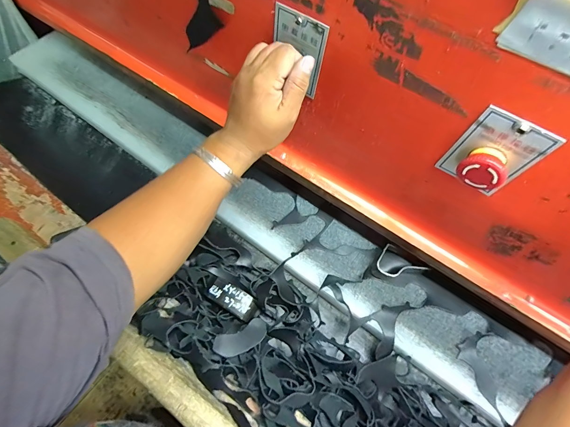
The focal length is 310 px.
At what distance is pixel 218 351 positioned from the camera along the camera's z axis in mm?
409

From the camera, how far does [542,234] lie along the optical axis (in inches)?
13.14

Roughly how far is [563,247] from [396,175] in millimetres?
178

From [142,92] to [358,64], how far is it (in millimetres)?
457

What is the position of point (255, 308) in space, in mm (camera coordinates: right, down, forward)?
(-43, 135, 449)

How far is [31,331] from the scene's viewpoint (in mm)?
204

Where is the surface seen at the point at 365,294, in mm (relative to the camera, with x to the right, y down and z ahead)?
(117, 119, 470)

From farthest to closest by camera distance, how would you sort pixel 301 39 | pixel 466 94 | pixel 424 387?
pixel 424 387
pixel 301 39
pixel 466 94

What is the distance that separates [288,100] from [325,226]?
0.257 m

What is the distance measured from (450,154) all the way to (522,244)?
14.0 cm

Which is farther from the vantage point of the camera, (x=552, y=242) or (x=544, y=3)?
(x=552, y=242)

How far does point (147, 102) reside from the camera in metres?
0.573

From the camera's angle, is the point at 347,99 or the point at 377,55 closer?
the point at 377,55

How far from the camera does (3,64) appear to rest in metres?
0.551

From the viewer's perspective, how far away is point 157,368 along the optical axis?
38.9 cm

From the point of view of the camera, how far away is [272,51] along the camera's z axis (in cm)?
28.5

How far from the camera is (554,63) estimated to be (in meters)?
0.209

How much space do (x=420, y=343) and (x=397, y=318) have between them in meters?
0.042

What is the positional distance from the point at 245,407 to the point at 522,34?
18.63 inches

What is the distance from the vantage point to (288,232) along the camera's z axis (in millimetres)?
497

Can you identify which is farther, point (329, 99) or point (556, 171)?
point (329, 99)

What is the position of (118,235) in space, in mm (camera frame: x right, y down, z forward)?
(-153, 20, 279)

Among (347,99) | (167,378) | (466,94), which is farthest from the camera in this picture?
(167,378)
